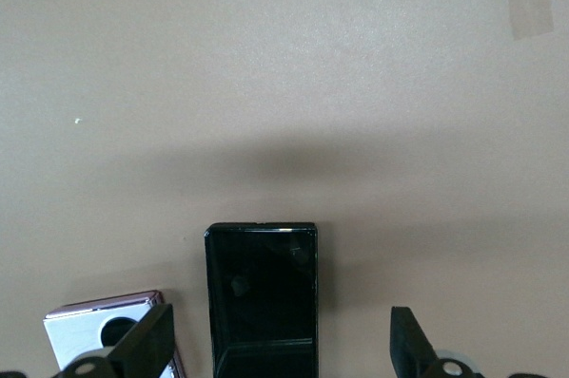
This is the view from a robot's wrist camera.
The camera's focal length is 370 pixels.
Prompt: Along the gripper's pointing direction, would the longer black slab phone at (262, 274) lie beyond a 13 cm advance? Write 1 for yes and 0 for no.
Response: 0

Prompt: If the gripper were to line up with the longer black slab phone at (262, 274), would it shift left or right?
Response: Left

